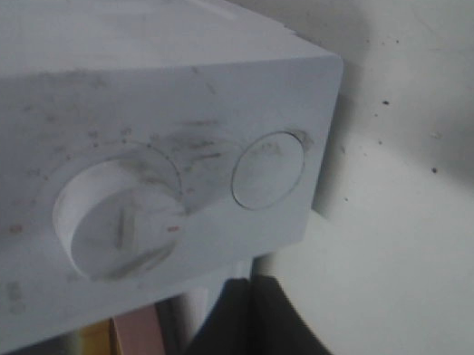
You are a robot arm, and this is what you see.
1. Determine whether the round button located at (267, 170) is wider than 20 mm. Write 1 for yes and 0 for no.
1
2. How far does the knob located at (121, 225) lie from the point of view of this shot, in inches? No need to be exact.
~5 in
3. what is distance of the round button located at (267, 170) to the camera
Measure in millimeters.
~178 mm
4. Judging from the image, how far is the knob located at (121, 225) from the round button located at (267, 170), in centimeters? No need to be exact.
~7 cm
